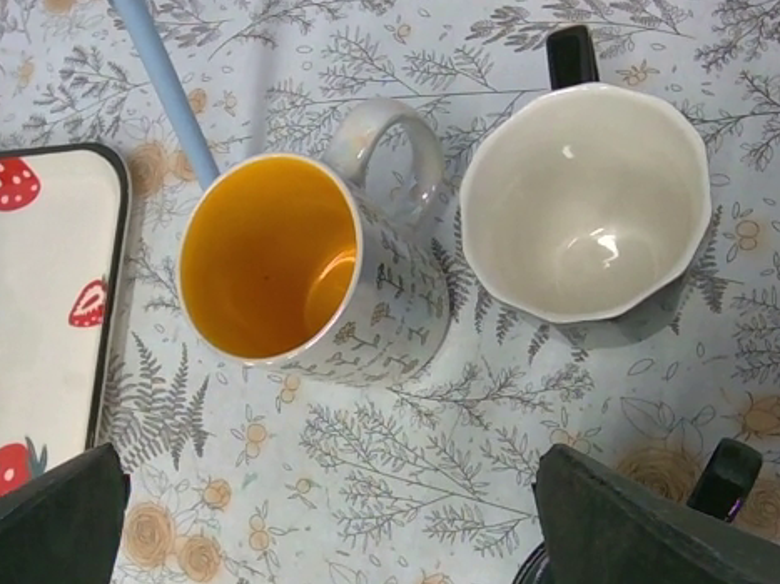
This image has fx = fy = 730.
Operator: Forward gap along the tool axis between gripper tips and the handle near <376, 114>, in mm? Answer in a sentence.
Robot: The forward offset of the handle near <376, 114> from the gripper's fingertips along the approach axis is 184 millimeters.
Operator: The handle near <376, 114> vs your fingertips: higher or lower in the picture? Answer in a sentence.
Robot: In the picture, the handle near <376, 114> appears higher than the fingertips.
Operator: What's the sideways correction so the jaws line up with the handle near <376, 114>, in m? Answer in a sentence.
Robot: Centering the tool tip on the handle near <376, 114> calls for a sideways translation of 0.018 meters to the right.
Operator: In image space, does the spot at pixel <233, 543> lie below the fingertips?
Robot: Yes.
